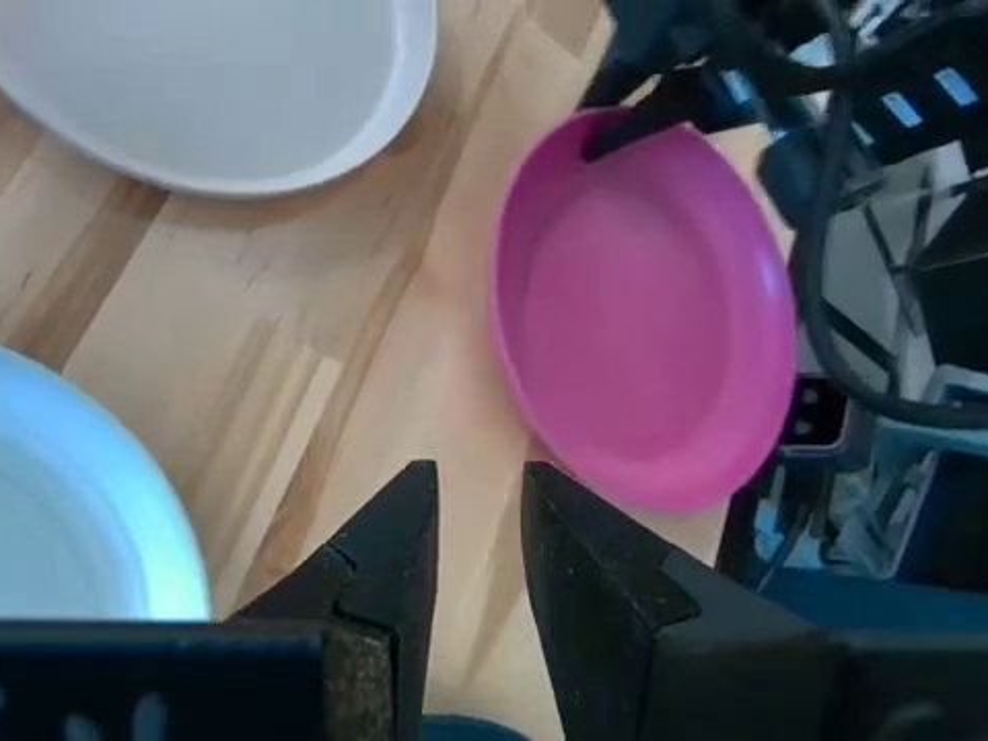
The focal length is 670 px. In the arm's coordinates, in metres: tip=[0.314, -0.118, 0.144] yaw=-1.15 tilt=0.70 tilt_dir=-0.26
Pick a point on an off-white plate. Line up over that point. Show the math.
Off-white plate: at (227, 95)
Where the gripper would land: (258, 495)
Offset right in the image ≈ -0.020 m
Offset up in the image ≈ 0.154 m
Image right, in the arm's axes = (cos(yaw), sin(yaw)) = (cos(-1.15), sin(-1.15)) = (0.408, -0.913)
Image up, in the arm's axes = (-sin(yaw), cos(yaw)) = (0.913, 0.408)
Move = offset right × image right + offset up × image up = -0.020 × (0.408, -0.913) + 0.154 × (0.913, 0.408) = (0.132, 0.081) m
Goal = tip + move = (0.314, -0.118) + (0.132, 0.081) = (0.446, -0.037) m
Distance to move = √(0.132² + 0.081²) = 0.155 m
Lined up already (within 0.02 m)? 0.155 ≥ 0.02, so no
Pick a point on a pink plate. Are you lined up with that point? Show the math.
Pink plate: at (643, 320)
Where the gripper would land: (258, 495)
Offset right in the image ≈ 0.196 m
Offset up in the image ≈ 0.089 m
Image right, in the arm's axes = (cos(yaw), sin(yaw)) = (cos(-1.15), sin(-1.15)) = (0.408, -0.913)
Image up, in the arm's axes = (-sin(yaw), cos(yaw)) = (0.913, 0.408)
Move = offset right × image right + offset up × image up = 0.196 × (0.408, -0.913) + 0.089 × (0.913, 0.408) = (0.161, -0.143) m
Goal = tip + move = (0.314, -0.118) + (0.161, -0.143) = (0.475, -0.261) m
Distance to move = √(0.161² + (-0.143)²) = 0.215 m
Lined up (within 0.02 m)? 0.215 ≥ 0.02, so no
